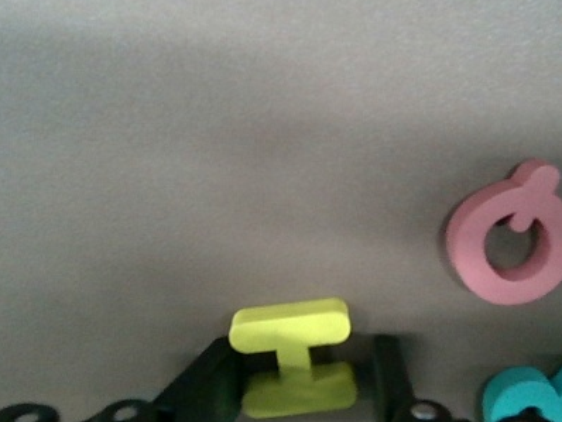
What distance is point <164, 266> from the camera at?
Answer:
15.0 centimeters.
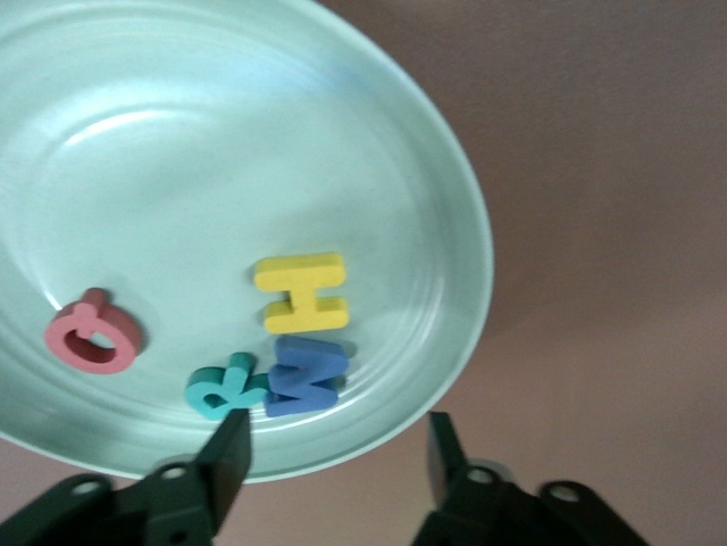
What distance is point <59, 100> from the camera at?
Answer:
12.3 centimeters.
